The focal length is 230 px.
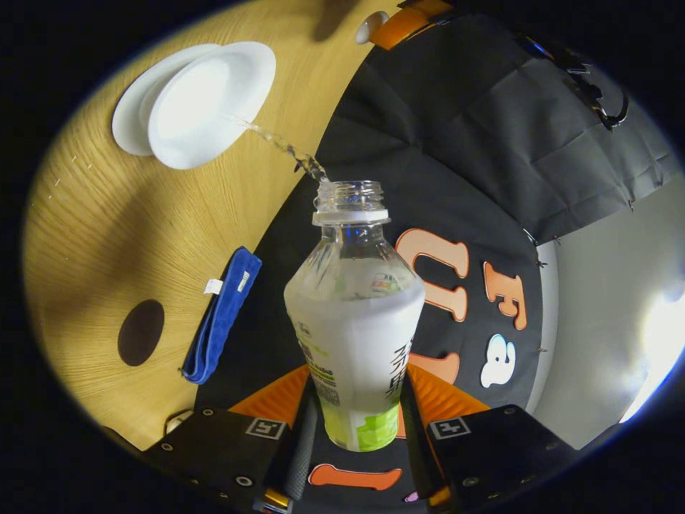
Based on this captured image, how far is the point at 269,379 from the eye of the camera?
0.451 meters

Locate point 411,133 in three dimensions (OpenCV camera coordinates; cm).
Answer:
(22.8, -48.6, 66.0)

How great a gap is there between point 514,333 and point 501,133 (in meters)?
0.931

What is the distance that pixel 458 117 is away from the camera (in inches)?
23.92

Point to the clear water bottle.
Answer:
(355,321)

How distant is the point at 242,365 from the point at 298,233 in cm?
40.9

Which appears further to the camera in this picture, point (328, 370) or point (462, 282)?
point (462, 282)

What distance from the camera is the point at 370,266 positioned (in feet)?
0.272

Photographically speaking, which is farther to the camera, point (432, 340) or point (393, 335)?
point (432, 340)

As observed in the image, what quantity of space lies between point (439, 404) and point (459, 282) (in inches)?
27.24

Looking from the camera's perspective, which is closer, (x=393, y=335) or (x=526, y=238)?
(x=393, y=335)

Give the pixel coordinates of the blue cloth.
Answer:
(221, 314)

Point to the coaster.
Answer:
(140, 332)

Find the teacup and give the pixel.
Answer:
(212,103)

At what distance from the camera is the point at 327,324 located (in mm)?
74

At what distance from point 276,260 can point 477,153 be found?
79.9 centimetres

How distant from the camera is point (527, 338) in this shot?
2.518ft

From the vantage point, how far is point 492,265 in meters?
0.781

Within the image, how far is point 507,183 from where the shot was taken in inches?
28.78

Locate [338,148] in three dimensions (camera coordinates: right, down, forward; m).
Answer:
(-0.018, -0.397, 0.666)

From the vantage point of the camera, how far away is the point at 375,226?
87 millimetres
